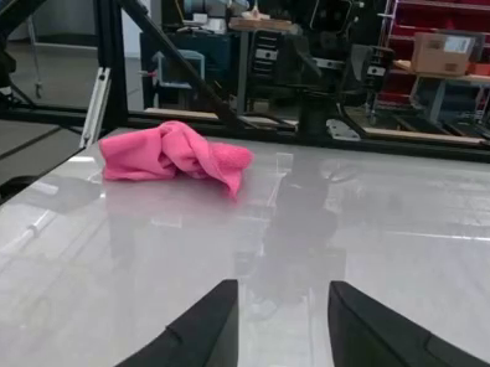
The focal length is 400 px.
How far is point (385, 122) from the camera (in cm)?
307.8
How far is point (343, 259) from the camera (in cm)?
38.9
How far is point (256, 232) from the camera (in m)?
0.423
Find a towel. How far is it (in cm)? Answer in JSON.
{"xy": [175, 156], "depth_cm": 49.6}
